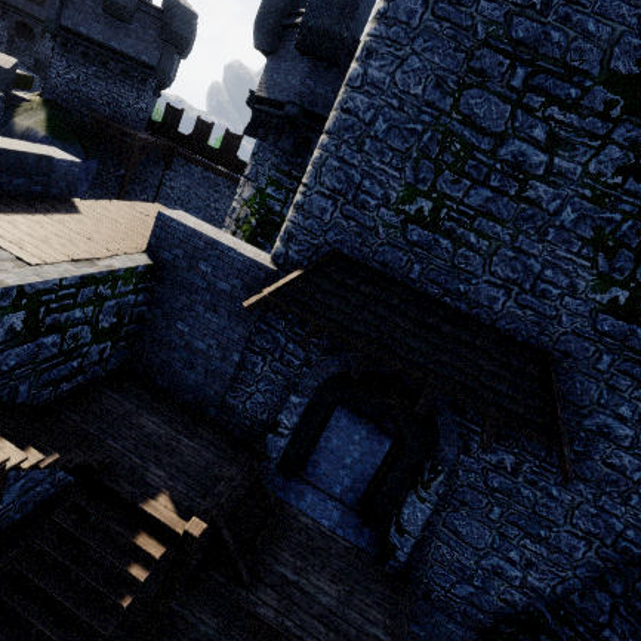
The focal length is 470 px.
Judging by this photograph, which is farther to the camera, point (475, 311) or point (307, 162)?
point (307, 162)

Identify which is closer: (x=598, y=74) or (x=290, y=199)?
(x=598, y=74)

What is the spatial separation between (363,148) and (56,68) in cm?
2135

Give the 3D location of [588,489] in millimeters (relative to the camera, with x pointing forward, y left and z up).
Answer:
(9304, -4804, -3058)

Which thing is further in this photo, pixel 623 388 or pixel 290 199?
pixel 290 199

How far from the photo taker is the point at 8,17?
33938 millimetres

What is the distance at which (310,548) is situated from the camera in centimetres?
983

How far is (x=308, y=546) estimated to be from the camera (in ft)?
32.3

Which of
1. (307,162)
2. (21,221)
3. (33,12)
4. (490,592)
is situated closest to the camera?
(21,221)

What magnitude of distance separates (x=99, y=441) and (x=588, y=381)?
8.86m

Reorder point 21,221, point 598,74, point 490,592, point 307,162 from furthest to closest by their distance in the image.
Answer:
point 307,162, point 490,592, point 21,221, point 598,74

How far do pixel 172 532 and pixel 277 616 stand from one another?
2.35 m

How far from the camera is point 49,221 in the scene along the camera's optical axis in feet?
30.5

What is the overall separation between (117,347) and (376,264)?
5.91m

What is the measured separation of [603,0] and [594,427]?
274 inches

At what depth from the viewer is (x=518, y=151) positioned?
27.5 ft

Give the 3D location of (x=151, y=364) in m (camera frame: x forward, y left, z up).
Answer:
(10.82, 4.01, -1.04)

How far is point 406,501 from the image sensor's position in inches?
408

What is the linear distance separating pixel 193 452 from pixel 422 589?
18.8 ft

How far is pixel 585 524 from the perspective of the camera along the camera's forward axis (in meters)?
9.45

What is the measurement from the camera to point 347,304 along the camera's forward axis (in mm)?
9108

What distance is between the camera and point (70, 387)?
9102 millimetres

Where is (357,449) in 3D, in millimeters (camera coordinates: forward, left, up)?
(14334, -1022, -3802)
